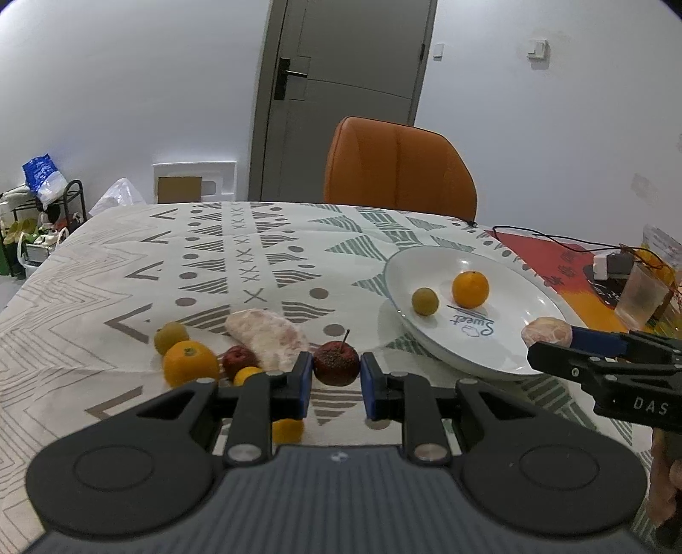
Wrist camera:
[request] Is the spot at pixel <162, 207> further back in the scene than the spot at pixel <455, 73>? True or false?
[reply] False
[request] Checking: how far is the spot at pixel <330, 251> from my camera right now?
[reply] ~38.6 cm
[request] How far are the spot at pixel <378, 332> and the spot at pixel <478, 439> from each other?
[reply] ~20.7 cm
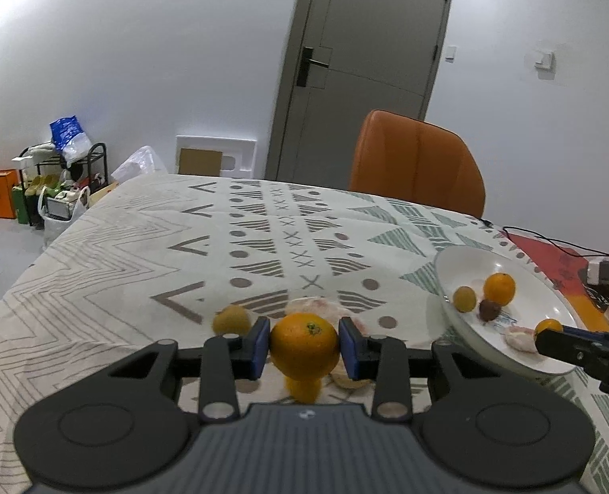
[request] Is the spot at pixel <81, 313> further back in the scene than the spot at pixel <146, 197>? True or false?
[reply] False
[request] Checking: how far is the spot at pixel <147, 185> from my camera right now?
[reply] ~40.7 cm
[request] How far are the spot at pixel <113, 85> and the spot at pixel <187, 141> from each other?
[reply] ~60.7 cm
